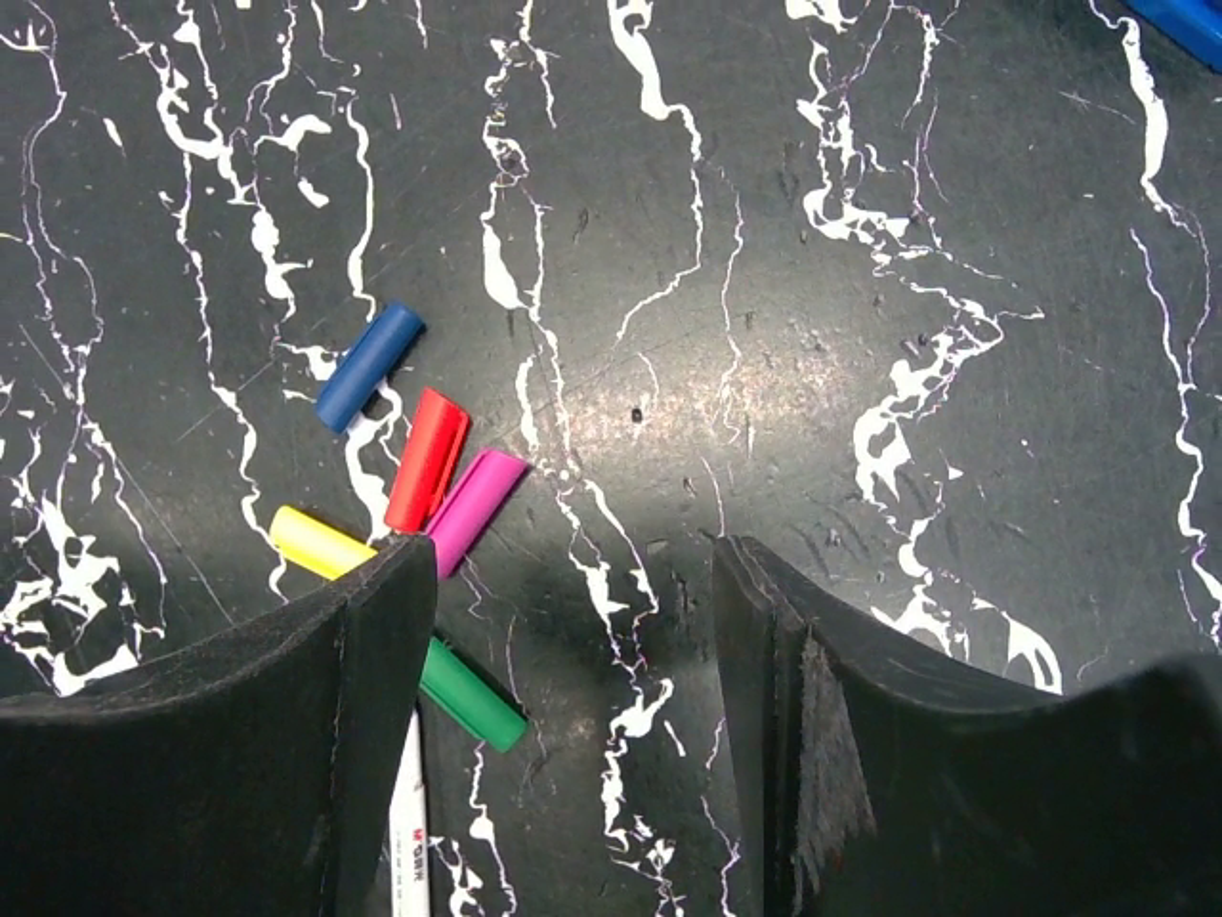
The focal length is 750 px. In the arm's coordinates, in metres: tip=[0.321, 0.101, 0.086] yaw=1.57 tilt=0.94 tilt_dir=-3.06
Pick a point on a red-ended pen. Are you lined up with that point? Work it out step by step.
Red-ended pen: pixel (440, 425)
Spot straight below the gripper: (604, 536)
Offset right in the image ≈ -0.047 m
Offset up in the image ≈ 0.032 m
Image right, in the arm's axes = (cos(yaw), sin(yaw)) = (cos(1.57), sin(1.57)) = (0.001, 1.000)
Image up, in the arm's axes = (-sin(yaw), cos(yaw)) = (-1.000, 0.001)
Move = offset right × image right + offset up × image up = -0.047 × (0.001, 1.000) + 0.032 × (-1.000, 0.001) = (-0.032, -0.047) m
Goal = tip + move = (0.321, 0.101) + (-0.032, -0.047) = (0.289, 0.054) m
Length of the move = √((-0.032)² + (-0.047)²) = 0.057 m
Lined up (within 0.02 m)? 0.057 ≥ 0.02, so no
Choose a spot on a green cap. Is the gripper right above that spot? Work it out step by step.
Green cap: pixel (447, 679)
Spot straight below the gripper: (604, 536)
Offset right in the image ≈ -0.044 m
Offset up in the image ≈ -0.040 m
Image right, in the arm's axes = (cos(yaw), sin(yaw)) = (cos(1.57), sin(1.57)) = (0.001, 1.000)
Image up, in the arm's axes = (-sin(yaw), cos(yaw)) = (-1.000, 0.001)
Move = offset right × image right + offset up × image up = -0.044 × (0.001, 1.000) + (-0.040) × (-1.000, 0.001) = (0.040, -0.044) m
Goal = tip + move = (0.321, 0.101) + (0.040, -0.044) = (0.361, 0.057) m
Length of the move = √(0.040² + (-0.044)²) = 0.059 m
Lined up (within 0.02 m)? 0.059 ≥ 0.02, so no
